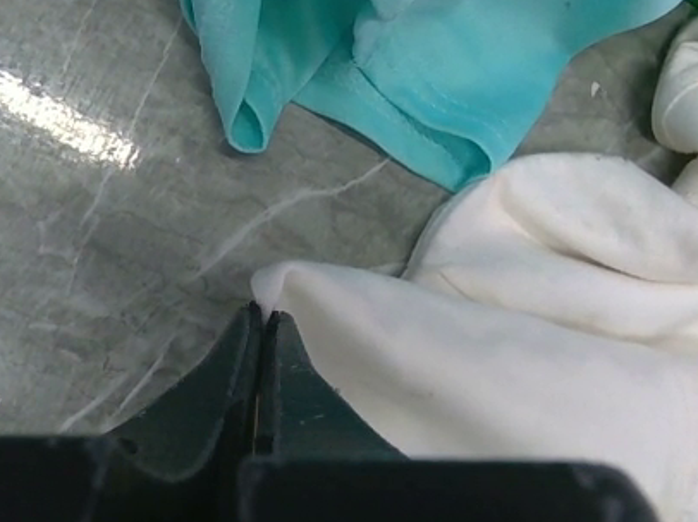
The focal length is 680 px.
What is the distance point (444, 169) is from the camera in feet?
0.718

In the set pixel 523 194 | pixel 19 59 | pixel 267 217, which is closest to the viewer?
pixel 19 59

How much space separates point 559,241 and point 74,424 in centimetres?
16.0

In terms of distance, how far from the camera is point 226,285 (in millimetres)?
197

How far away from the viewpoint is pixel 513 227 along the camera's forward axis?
0.737 ft

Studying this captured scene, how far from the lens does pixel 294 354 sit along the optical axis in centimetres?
11.4

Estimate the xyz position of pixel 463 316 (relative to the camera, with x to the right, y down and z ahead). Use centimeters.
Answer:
(3.4, 1.7, 20.8)

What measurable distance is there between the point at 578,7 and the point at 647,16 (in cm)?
1.9

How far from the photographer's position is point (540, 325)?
8.61 inches

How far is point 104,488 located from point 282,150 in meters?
0.171

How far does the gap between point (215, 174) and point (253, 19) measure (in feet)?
0.161

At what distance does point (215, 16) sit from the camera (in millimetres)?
158

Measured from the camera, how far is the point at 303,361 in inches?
4.39

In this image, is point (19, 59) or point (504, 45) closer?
point (19, 59)

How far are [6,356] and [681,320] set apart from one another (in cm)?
22.1

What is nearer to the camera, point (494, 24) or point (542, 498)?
point (542, 498)

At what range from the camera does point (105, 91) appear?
17.9 cm

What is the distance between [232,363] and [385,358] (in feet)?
0.311

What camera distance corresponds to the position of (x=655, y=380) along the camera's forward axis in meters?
0.228

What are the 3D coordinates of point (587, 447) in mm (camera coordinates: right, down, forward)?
(74, 58, 218)

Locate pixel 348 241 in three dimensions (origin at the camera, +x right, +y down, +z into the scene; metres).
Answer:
(-0.001, -0.006, 0.212)

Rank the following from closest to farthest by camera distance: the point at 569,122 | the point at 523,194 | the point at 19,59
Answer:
the point at 19,59 → the point at 523,194 → the point at 569,122

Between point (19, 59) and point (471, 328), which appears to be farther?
point (471, 328)
